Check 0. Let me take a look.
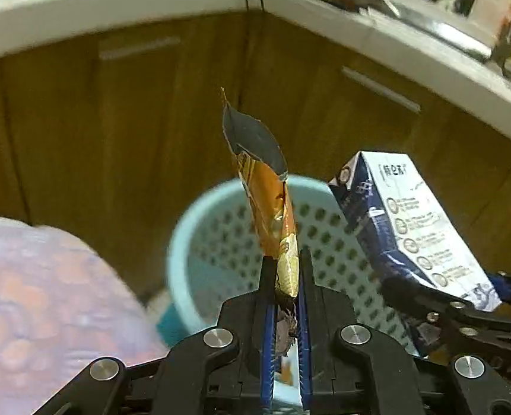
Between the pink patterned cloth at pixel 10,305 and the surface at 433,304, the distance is 0.24 metres.
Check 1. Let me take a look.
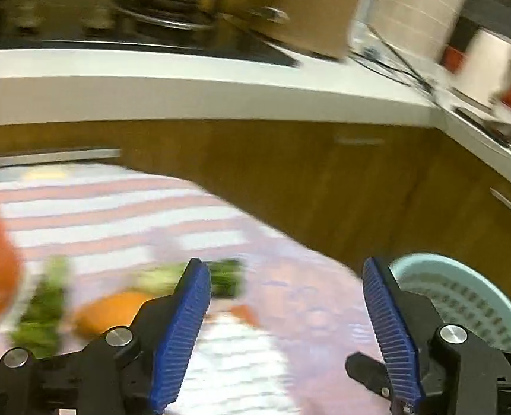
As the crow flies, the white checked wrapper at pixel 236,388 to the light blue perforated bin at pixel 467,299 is 0.48 metres.
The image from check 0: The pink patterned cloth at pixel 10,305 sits 0.19 metres from the camera.
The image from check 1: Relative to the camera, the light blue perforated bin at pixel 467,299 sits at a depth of 0.52 metres.
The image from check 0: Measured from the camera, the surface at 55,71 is 0.36 metres away.
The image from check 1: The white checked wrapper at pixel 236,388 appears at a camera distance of 0.21 metres.
